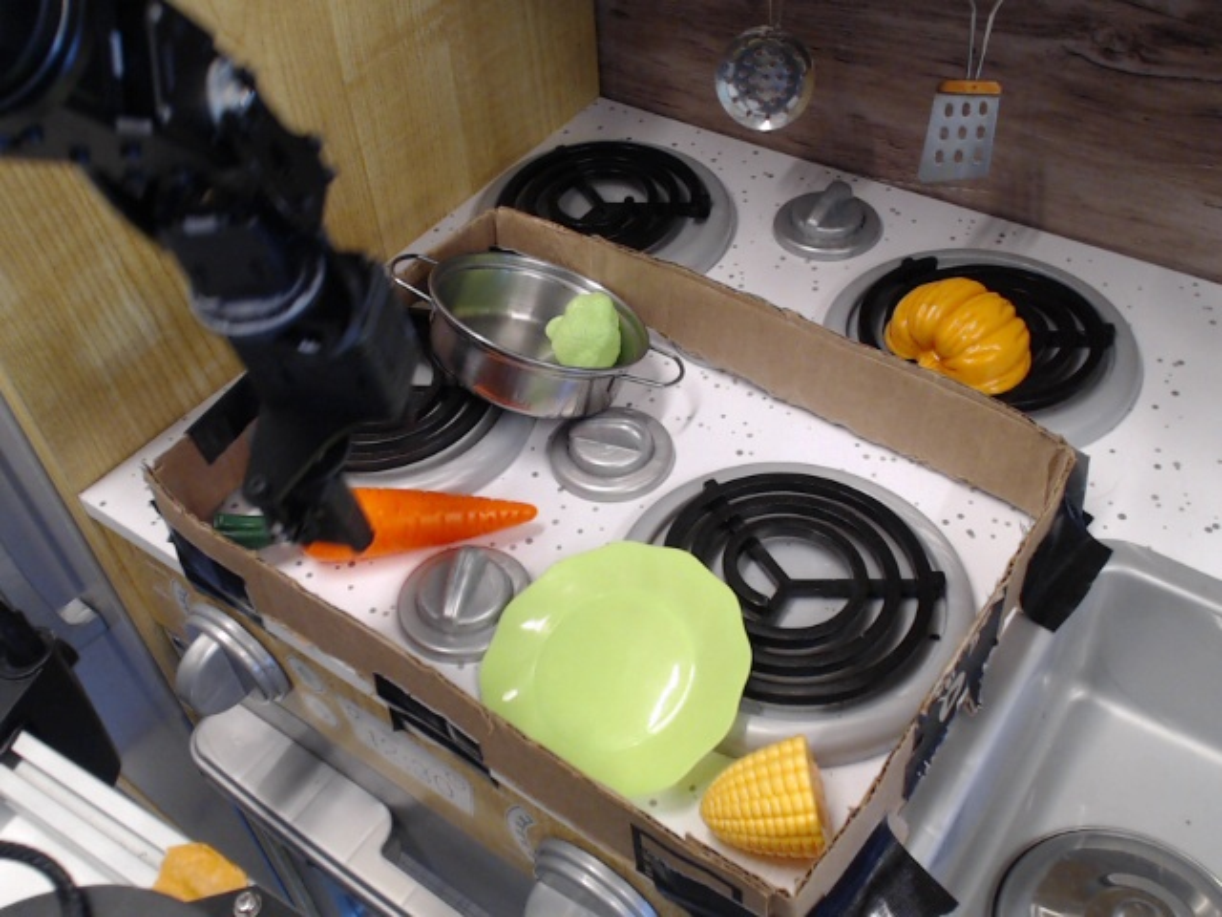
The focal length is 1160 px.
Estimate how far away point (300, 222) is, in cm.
32.0
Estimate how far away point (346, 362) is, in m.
0.347
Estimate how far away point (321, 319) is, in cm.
33.3
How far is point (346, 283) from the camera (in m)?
0.339
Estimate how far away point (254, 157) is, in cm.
29.1
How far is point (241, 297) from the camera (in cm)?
33.4
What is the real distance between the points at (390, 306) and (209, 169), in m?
0.065
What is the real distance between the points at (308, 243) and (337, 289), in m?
0.015
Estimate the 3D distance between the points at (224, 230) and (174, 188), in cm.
2.1
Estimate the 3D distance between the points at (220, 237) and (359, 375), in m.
0.060
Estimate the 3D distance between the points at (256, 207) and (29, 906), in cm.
18.1
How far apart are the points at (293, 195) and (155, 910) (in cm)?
18.3
